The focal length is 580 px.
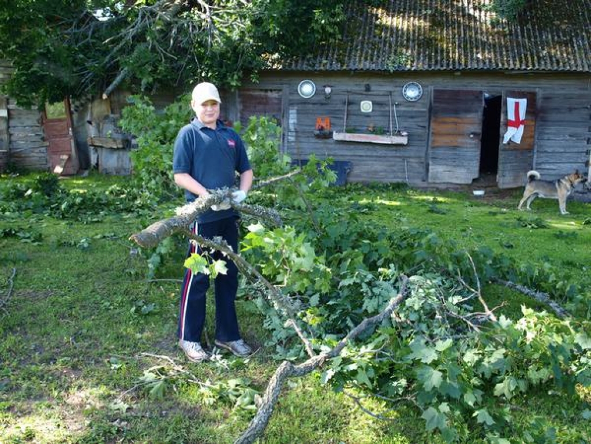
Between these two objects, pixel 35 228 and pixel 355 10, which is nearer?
pixel 35 228

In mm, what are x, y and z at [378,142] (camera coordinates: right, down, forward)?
(2100, -2012, 14625)

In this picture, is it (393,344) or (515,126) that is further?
(515,126)

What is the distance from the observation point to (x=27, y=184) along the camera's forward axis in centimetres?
1189

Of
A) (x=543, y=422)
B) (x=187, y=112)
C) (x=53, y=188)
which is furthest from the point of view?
(x=53, y=188)

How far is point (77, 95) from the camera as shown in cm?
1545

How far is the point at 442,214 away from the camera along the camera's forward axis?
1088 centimetres

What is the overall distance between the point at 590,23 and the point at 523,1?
1905mm

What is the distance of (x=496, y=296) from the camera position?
5820mm

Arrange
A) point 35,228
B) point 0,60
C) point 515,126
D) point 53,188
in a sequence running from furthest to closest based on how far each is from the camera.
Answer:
point 0,60 → point 515,126 → point 53,188 → point 35,228

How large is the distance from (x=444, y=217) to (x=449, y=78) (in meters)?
5.27

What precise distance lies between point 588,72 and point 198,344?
1252cm

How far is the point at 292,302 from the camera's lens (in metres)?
4.61

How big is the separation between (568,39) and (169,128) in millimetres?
11522

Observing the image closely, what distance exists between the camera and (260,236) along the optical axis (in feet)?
12.0

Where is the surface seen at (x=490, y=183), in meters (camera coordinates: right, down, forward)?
(5.05, -0.99, 14.92)

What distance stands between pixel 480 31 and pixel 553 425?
1324cm

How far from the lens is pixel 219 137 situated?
445 centimetres

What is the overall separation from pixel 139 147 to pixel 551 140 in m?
10.9

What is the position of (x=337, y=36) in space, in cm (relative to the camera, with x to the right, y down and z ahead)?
(110, -482, 1498)

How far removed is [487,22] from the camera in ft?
50.0

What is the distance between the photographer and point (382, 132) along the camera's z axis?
48.2 ft

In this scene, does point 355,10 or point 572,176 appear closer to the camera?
point 572,176
